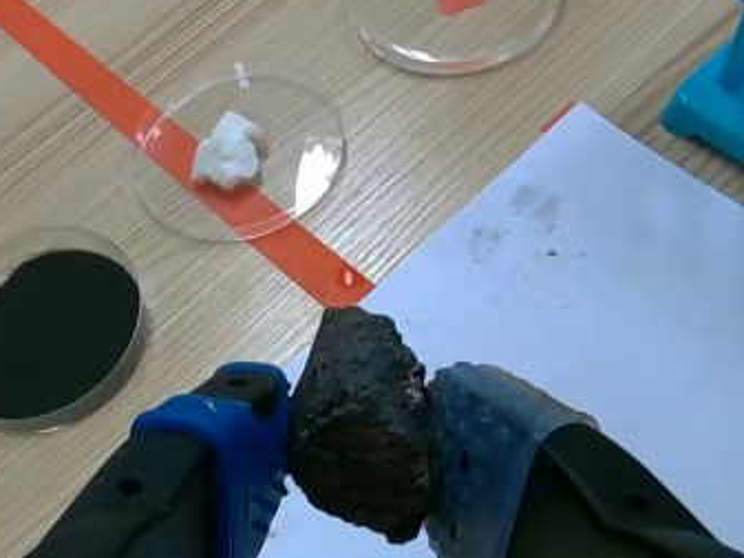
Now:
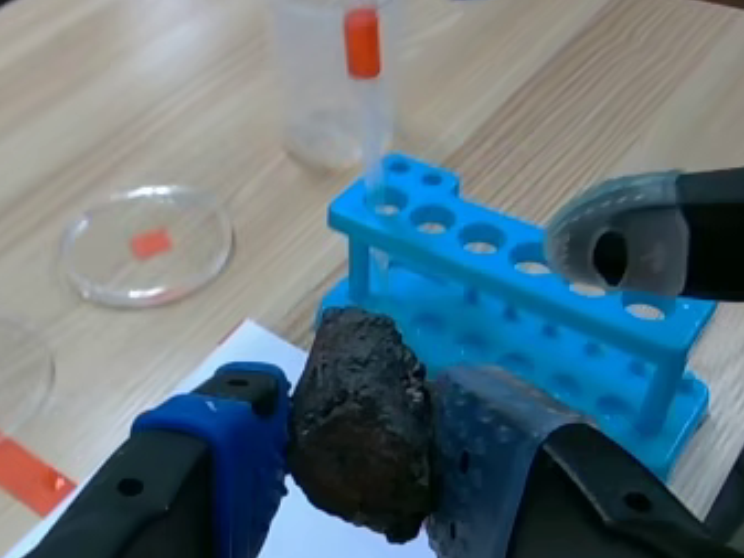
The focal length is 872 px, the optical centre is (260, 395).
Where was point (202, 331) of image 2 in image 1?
[521, 112]
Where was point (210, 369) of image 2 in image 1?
[530, 160]
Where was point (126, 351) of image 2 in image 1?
[430, 130]
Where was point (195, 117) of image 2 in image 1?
out of view
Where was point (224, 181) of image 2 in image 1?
out of view
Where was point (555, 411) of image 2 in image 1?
on the gripper
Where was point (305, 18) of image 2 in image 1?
out of view
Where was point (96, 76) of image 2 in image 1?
out of view
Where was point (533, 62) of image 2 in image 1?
out of view
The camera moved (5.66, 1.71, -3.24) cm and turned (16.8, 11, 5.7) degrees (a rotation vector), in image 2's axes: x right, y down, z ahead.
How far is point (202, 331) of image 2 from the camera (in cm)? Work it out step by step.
Match in image 1: (521, 112)
Lens distortion: small
Corrected for the turn = (521, 112) rotated by (-16.8, -11, -5.7) degrees = (323, 368)
Parallax in x = 323 - 202 = 121 px
Pixels from centre = 323 - 260 = 63 px
Depth = (focal length * move right - pixels from centre * move ahead) / parallax = (872 * 5.66 - 63 * (-3.24)) / 121 = (4935.52 - (-204.12)) / 121 = 5139.64 / 121 = 42.5 cm
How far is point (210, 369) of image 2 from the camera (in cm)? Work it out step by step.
Match in image 1: (530, 160)
Lens distortion: small
Corrected for the turn = (530, 160) rotated by (-16.8, -11, -5.7) degrees = (337, 410)
Parallax in x = 337 - 210 = 127 px
Pixels from centre = 337 - 260 = 77 px
Depth = (focal length * move right - pixels from centre * move ahead) / parallax = (872 * 5.66 - 77 * (-3.24)) / 127 = (4935.52 - (-249.48)) / 127 = 5185 / 127 = 40.8 cm
